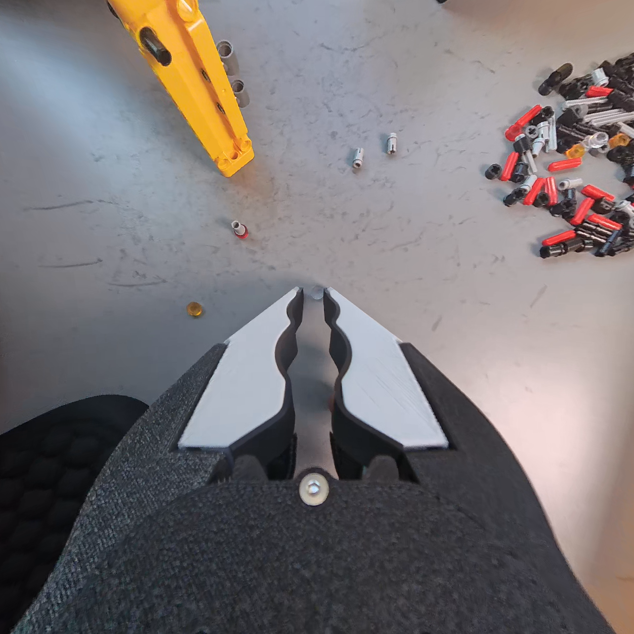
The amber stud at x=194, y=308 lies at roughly 15.6 centimetres from the camera.
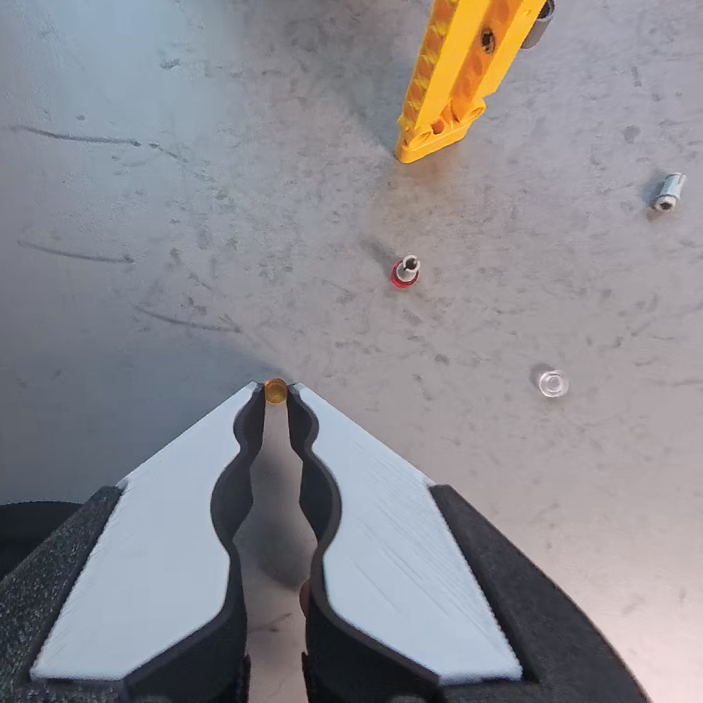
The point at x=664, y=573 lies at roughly 15.5 centimetres from the camera.
